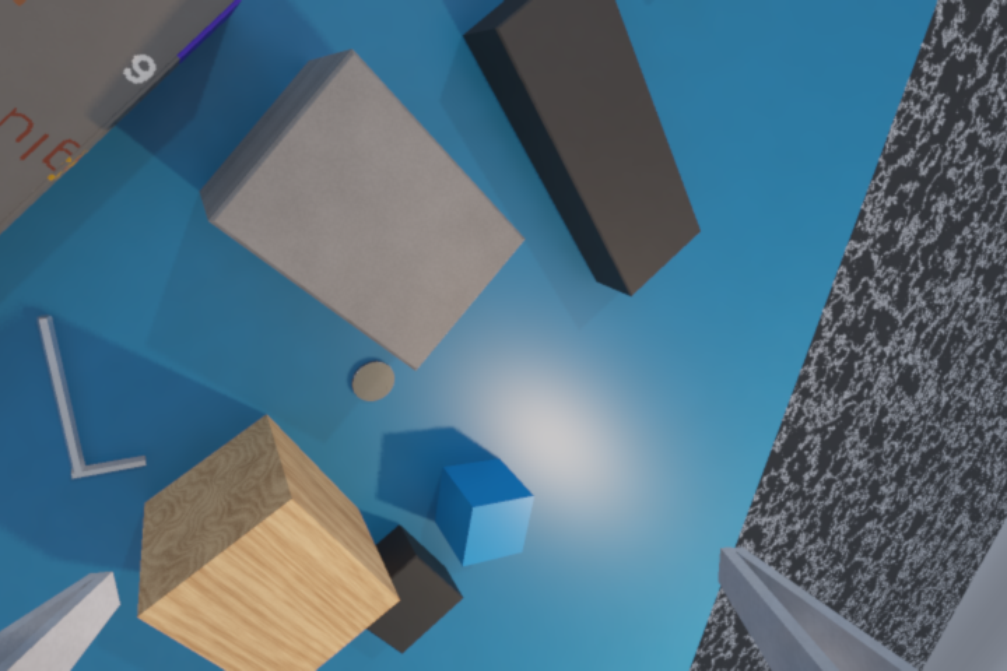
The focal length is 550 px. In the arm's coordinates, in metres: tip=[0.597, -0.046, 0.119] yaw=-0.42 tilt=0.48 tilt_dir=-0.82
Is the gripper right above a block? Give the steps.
Block: at (361, 208)
Going straight down, the gripper lands at: (276, 303)
Error right in the picture ≈ 0.021 m
Error up in the picture ≈ 0.041 m
Picture right, in the arm's axes = (cos(yaw), sin(yaw)) = (cos(-0.42), sin(-0.42)) = (0.913, -0.408)
Picture up, in the arm's axes = (-sin(yaw), cos(yaw)) = (0.408, 0.913)
Move = error right × picture right + error up × picture up = 0.021 × (0.913, -0.408) + 0.041 × (0.408, 0.913) = (0.036, 0.029) m
New position = tip + move = (0.597, -0.046) + (0.036, 0.029) = (0.633, -0.017) m
Distance to move = √(0.036² + 0.029²) = 0.046 m
Lined up (within 0.02 m)? 0.046 ≥ 0.02, so no
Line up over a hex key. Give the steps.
Hex key: at (67, 408)
Going straight down, the gripper lands at: (276, 303)
Error right in the picture ≈ -0.072 m
Error up in the picture ≈ -0.022 m
Picture right, in the arm's axes = (cos(yaw), sin(yaw)) = (cos(-0.42), sin(-0.42)) = (0.913, -0.408)
Picture up, in the arm's axes = (-sin(yaw), cos(yaw)) = (0.408, 0.913)
Move = error right × picture right + error up × picture up = -0.072 × (0.913, -0.408) + (-0.022) × (0.408, 0.913) = (-0.075, 0.009) m
New position = tip + move = (0.597, -0.046) + (-0.075, 0.009) = (0.522, -0.037) m
Distance to move = √((-0.075)² + 0.009²) = 0.076 m
Already lined up (within 0.02 m)? 0.076 ≥ 0.02, so no
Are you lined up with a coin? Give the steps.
Coin: at (372, 380)
Going straight down, the gripper lands at: (276, 303)
Error right in the picture ≈ 0.032 m
Error up in the picture ≈ -0.040 m
Picture right, in the arm's axes = (cos(yaw), sin(yaw)) = (cos(-0.42), sin(-0.42)) = (0.913, -0.408)
Picture up, in the arm's axes = (-sin(yaw), cos(yaw)) = (0.408, 0.913)
Move = error right × picture right + error up × picture up = 0.032 × (0.913, -0.408) + (-0.040) × (0.408, 0.913) = (0.013, -0.050) m
New position = tip + move = (0.597, -0.046) + (0.013, -0.050) = (0.610, -0.096) m
Distance to move = √(0.013² + (-0.050)²) = 0.052 m
Lined up (within 0.02 m)? 0.052 ≥ 0.02, so no
